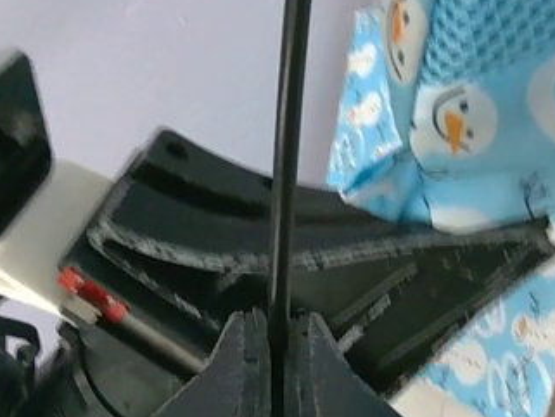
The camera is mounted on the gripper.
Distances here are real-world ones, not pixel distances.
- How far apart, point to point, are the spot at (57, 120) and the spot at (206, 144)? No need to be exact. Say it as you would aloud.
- One hundred forty-six millimetres.
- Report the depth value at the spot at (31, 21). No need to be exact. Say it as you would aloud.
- Six hundred twelve millimetres.
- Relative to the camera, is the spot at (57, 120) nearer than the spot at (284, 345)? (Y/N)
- N.
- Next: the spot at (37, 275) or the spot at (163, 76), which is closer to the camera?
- The spot at (37, 275).
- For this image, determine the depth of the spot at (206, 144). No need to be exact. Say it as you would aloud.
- Six hundred ninety-four millimetres.
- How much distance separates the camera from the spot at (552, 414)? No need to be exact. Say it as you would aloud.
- Four hundred twenty-nine millimetres.
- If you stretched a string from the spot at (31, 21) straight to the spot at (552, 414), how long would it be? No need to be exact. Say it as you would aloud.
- Five hundred thirty-one millimetres.
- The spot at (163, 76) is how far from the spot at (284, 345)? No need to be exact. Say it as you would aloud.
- Five hundred seventy-eight millimetres.
